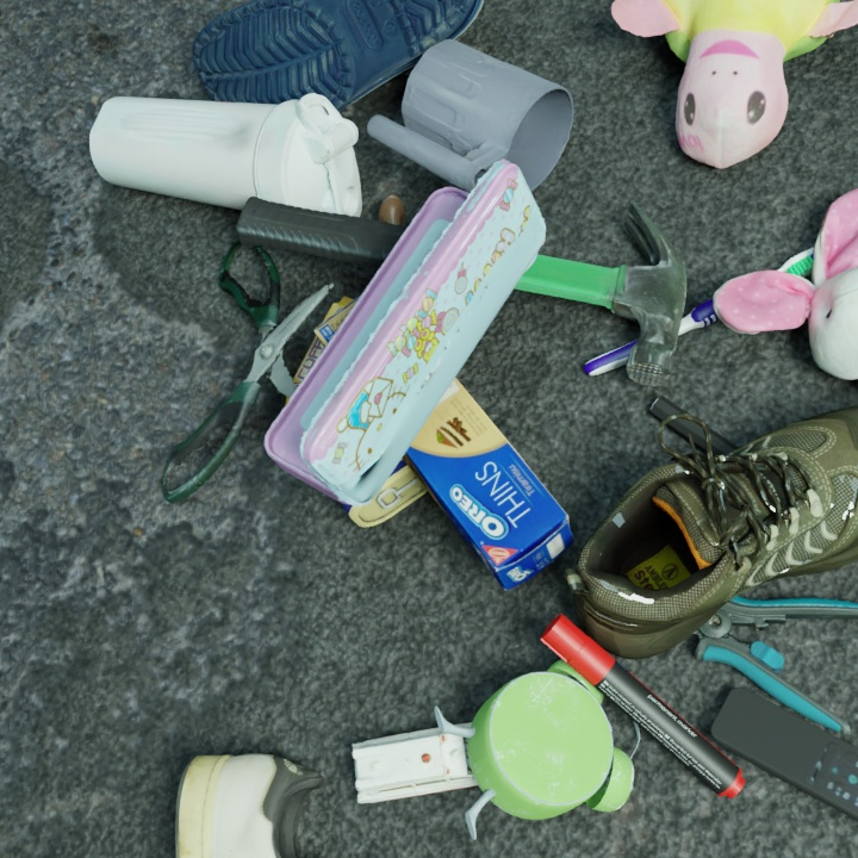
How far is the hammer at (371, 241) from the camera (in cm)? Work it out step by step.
Opposite edges: (249, 201), (674, 351)
True size across the line of sight ~ 31.7 cm
Size in the image = sqrt((674 - 249)**2 + (351 - 201)**2) = 451 px
Focal length ~ 1090 px
Distance = focal length * true size / size in the image = 1090 * 31.7 / 451 = 76.6 cm
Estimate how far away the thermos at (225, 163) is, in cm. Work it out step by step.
Opposite edges: (89, 140), (355, 156)
True size across the line of sight ~ 21.0 cm
Size in the image = sqrt((355 - 89)**2 + (156 - 140)**2) = 266 px
Distance = focal length * true size / size in the image = 1090 * 21.0 / 266 = 86.1 cm
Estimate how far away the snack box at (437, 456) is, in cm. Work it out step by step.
Opposite edges: (315, 328), (522, 583)
True size across the line of sight ~ 20.8 cm
Size in the image = sqrt((522 - 315)**2 + (583 - 328)**2) = 328 px
Distance = focal length * true size / size in the image = 1090 * 20.8 / 328 = 69.1 cm
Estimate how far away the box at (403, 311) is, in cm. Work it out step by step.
Opposite edges: (521, 171), (306, 484)
True size across the line of sight ~ 22.2 cm
Size in the image = sqrt((521 - 306)**2 + (484 - 171)**2) = 380 px
Distance = focal length * true size / size in the image = 1090 * 22.2 / 380 = 63.7 cm
